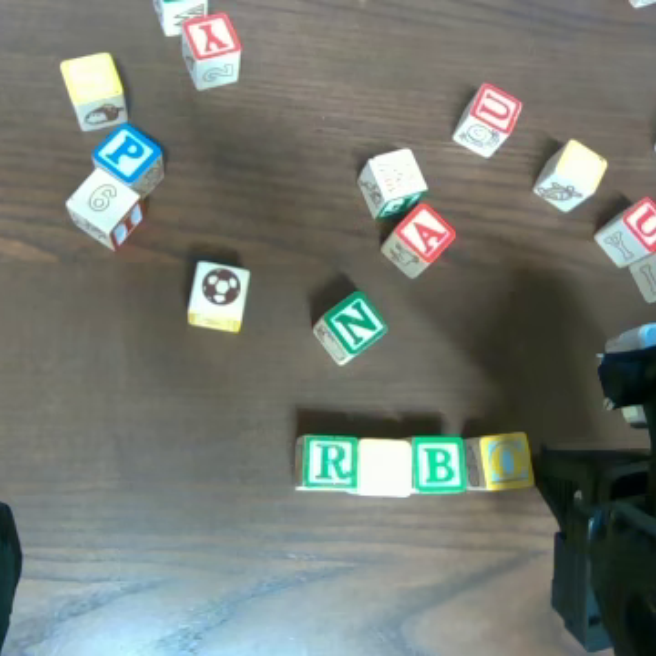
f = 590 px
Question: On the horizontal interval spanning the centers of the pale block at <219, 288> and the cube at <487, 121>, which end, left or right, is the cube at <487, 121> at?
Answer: Right.

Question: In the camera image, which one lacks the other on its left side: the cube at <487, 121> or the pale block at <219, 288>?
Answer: The pale block.

